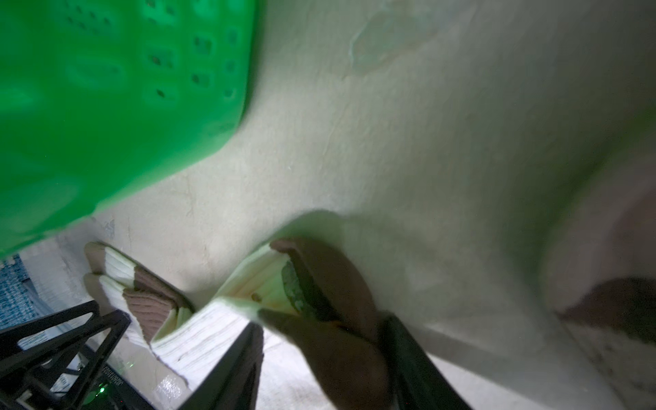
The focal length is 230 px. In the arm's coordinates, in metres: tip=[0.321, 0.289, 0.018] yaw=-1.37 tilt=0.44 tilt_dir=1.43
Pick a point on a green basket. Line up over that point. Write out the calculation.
Green basket: at (124, 76)
Going straight down, the gripper lands at: (331, 323)
Offset right in the picture ≈ -0.033 m
Offset up in the picture ≈ 0.086 m
Picture right, in the arm's axes = (cos(yaw), sin(yaw)) = (cos(-1.37), sin(-1.37)) = (0.199, -0.980)
Picture up, in the arm's axes = (-sin(yaw), cos(yaw)) = (0.980, 0.199)
Move = offset right · picture right + offset up · picture up = -0.033 · (0.199, -0.980) + 0.086 · (0.980, 0.199) = (0.078, 0.049) m
New position = tip + move = (0.321, 0.289) + (0.078, 0.049) = (0.399, 0.338) m
Distance to move = √(0.078² + 0.049²) = 0.092 m
Already lined up (within 0.02 m)? 0.092 ≥ 0.02, so no
